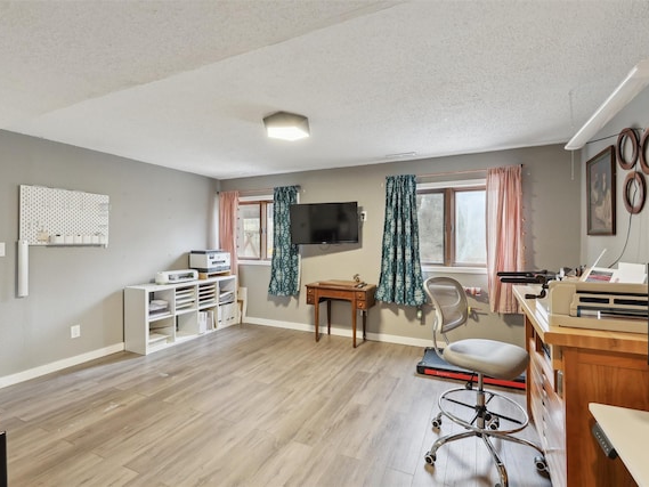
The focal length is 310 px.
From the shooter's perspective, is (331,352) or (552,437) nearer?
(552,437)

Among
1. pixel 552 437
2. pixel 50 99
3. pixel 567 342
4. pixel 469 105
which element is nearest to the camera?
pixel 567 342

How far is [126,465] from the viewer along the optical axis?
74.4 inches

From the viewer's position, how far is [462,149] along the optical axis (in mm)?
3436

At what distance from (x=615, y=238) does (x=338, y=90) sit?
93.3 inches

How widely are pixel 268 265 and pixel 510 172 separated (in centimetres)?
352

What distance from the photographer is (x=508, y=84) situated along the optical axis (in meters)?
1.96

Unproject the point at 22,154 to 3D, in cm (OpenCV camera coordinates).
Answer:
(-284, -84, 309)

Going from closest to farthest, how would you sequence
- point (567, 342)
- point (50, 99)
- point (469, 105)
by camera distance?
point (567, 342) < point (50, 99) < point (469, 105)

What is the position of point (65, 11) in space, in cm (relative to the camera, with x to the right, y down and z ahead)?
(-89, -80, 113)

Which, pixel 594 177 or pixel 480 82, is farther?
pixel 594 177

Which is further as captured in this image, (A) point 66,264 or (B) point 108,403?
(A) point 66,264

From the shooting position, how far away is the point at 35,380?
309cm

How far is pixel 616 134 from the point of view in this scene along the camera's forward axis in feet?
7.29

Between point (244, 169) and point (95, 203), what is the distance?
1793 millimetres

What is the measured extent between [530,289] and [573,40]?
1576 mm

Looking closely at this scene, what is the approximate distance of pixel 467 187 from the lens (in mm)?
3632

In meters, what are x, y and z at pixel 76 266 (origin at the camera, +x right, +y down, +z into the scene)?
(-2.66, 0.25, 3.50)

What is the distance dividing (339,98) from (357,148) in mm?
1262

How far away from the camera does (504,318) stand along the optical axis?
343 cm

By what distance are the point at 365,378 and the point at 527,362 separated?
1551 mm

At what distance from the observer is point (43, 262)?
10.6 feet

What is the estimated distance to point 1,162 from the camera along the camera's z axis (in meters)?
2.96
